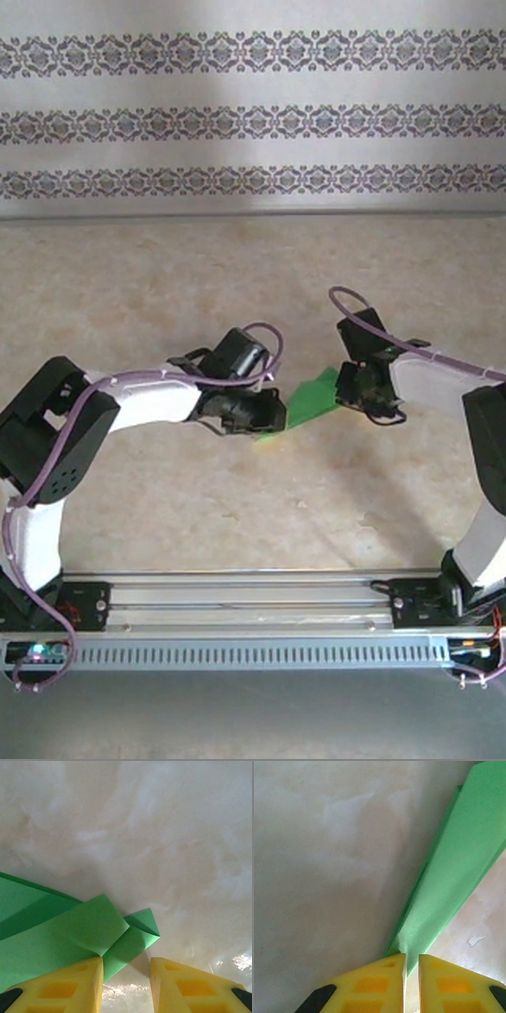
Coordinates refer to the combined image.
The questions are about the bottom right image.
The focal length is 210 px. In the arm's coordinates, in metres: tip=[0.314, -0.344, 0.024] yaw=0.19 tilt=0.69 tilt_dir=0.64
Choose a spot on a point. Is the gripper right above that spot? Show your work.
Point: pixel (405, 945)
Spot straight below the gripper: (405, 958)
Offset right in the image ≈ -0.002 m
Offset up in the image ≈ 0.007 m
Image right, in the arm's axes = (cos(yaw), sin(yaw)) = (cos(0.19), sin(0.19)) = (0.982, 0.189)
Image up, in the arm's axes = (-sin(yaw), cos(yaw)) = (-0.189, 0.982)
Move = offset right × image right + offset up × image up = -0.002 × (0.982, 0.189) + 0.007 × (-0.189, 0.982) = (-0.003, 0.006) m
New position = tip + move = (0.314, -0.344) + (-0.003, 0.006) = (0.311, -0.338) m
Distance to move = √((-0.003)² + 0.006²) = 0.007 m
Lined up (within 0.02 m)? 0.007 < 0.02, so yes
